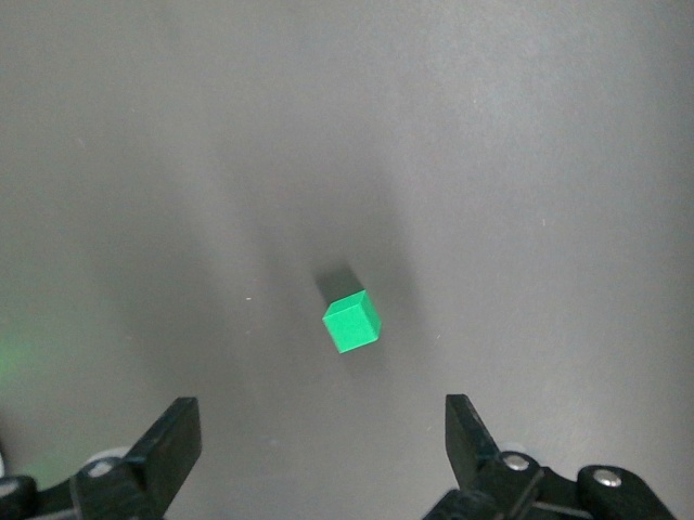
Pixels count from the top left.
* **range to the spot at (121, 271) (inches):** 16
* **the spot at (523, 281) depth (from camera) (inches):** 14
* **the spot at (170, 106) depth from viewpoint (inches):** 14
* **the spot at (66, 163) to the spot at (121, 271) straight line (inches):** 4
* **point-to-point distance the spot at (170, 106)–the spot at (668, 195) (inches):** 16
